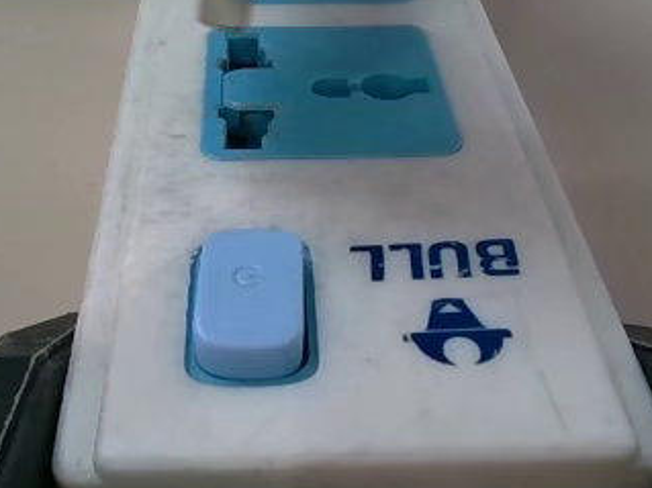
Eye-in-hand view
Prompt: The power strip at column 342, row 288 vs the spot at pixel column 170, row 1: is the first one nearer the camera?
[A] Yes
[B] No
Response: [A] Yes

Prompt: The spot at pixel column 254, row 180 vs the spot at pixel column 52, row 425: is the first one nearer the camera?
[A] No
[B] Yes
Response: [A] No

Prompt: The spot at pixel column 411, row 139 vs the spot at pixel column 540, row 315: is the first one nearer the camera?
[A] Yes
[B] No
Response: [B] No

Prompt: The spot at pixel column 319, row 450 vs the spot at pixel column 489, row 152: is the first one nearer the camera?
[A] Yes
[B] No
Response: [A] Yes

